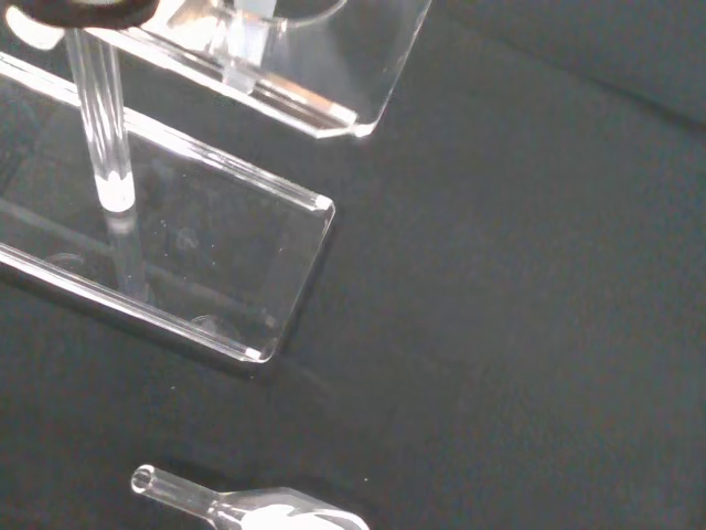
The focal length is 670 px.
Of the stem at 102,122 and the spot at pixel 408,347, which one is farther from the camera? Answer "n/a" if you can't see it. spot at pixel 408,347
